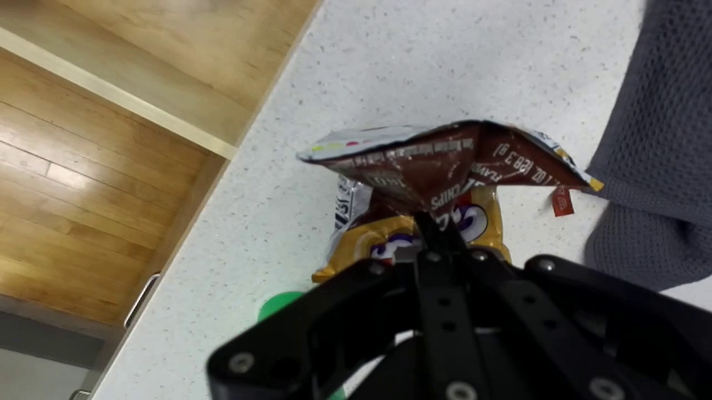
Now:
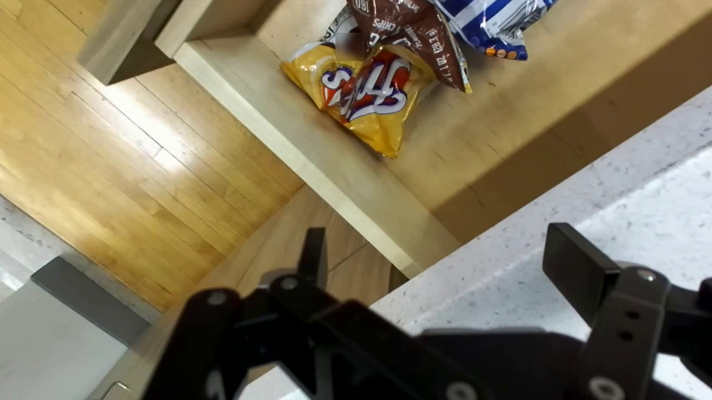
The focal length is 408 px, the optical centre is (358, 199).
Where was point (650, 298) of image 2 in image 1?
on the gripper
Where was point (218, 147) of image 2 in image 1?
[109, 145]
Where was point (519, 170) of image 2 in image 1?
hidden
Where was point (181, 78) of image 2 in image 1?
[43, 84]
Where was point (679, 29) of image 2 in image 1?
out of view
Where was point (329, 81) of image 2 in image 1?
moved
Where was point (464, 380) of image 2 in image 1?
on the gripper
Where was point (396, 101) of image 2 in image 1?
moved
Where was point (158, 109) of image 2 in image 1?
[31, 123]
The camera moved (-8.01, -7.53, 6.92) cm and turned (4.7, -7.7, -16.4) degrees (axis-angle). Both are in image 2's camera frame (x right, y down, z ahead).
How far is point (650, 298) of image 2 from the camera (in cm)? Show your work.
Match in image 1: it moves with the camera, so can't triangulate
Estimated depth ≈ 10.7 cm
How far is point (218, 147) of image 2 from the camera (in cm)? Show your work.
Match in image 1: (109, 145)
Lens distortion: small
Without the rotation = (109, 145) rotated by (-4.7, 7.7, 16.4) degrees = (199, 126)
Parallax in y = 126 − 147 = -21 px
Pixels from centre = 126 − 199 = -73 px
Depth = (focal length × move down − pixels from centre × move ahead) ÷ parallax = (408 × (-7.53) − (-73) × 6.92) ÷ (-21) = (-3072.24 − (-505.16)) ÷ (-21) = -2567.08 ÷ (-21) = 122.2 cm
